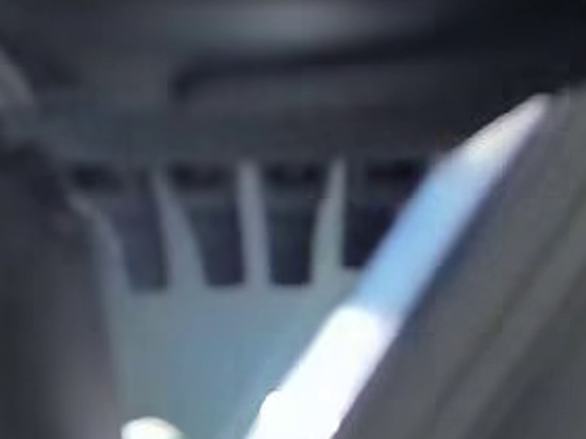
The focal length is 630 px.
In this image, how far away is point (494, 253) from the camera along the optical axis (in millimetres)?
191

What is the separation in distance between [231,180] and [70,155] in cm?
6.4

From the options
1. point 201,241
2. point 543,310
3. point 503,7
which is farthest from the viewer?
point 543,310

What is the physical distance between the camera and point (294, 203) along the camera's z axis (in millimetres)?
111

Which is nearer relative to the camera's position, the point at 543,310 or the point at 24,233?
the point at 24,233

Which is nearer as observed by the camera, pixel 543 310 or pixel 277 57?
pixel 277 57

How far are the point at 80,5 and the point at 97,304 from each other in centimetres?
3.1

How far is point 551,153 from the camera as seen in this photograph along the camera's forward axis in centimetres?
19.2

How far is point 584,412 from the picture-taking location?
0.251 m

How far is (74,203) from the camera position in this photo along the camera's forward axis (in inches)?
2.56

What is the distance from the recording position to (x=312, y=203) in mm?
116

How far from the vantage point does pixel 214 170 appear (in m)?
0.108

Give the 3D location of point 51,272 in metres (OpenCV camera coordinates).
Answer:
(-0.023, 0.005, 0.061)

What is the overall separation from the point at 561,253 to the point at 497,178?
0.207ft

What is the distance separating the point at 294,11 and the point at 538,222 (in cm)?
17.0

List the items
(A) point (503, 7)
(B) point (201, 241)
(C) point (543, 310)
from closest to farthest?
(A) point (503, 7) < (B) point (201, 241) < (C) point (543, 310)

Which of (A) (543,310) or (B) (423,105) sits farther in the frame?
(A) (543,310)

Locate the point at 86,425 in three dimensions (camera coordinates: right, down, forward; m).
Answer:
(-0.023, 0.022, 0.066)

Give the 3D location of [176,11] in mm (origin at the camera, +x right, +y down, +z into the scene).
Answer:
(-9, -16, 51)

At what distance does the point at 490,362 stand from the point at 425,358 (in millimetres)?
46

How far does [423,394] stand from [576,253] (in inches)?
3.33

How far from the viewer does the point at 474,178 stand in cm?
17.4

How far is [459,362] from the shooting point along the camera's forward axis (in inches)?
7.91
